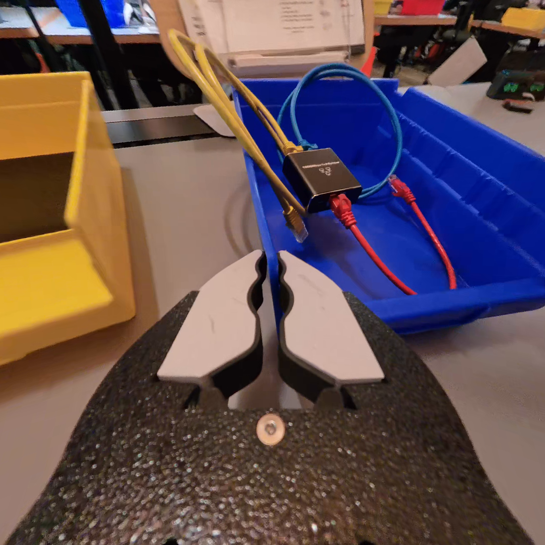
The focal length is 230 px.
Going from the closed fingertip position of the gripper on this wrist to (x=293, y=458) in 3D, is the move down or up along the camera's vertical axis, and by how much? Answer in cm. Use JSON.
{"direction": "down", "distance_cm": 4.7}

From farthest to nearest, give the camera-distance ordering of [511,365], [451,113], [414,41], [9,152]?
[414,41], [9,152], [451,113], [511,365]

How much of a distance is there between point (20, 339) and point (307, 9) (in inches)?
19.65

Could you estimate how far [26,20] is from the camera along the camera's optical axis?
1.052 metres

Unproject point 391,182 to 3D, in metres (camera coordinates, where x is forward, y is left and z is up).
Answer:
(0.266, -0.138, 0.105)

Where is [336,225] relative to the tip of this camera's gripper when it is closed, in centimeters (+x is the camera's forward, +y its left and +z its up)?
(11.9, -7.4, 4.3)

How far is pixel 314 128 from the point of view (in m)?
0.303

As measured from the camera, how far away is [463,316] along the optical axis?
0.470 feet

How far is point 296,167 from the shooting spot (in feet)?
0.659

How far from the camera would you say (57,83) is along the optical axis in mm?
255

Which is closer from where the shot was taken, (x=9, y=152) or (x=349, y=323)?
(x=349, y=323)

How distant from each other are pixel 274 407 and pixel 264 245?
0.108m

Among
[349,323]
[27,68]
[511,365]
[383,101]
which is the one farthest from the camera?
[27,68]

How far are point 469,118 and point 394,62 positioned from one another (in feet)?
8.123

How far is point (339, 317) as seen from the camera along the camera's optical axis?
0.082 meters

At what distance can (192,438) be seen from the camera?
4.8 cm

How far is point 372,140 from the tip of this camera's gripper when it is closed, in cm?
28.7

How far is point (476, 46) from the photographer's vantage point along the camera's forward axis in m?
2.298

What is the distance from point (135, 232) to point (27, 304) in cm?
10.7

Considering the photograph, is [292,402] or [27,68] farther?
[27,68]

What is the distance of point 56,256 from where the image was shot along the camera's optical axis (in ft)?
0.727

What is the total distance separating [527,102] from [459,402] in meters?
0.901

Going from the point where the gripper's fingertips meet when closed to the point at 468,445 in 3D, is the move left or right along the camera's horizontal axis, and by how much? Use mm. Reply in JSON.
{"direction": "right", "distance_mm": 43}

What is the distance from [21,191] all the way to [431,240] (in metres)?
0.469

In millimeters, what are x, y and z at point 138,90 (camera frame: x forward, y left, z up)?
(2465, 1443, 1960)

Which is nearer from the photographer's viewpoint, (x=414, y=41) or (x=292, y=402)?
(x=292, y=402)

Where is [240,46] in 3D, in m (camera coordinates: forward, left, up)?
(0.303, 0.042, 0.299)
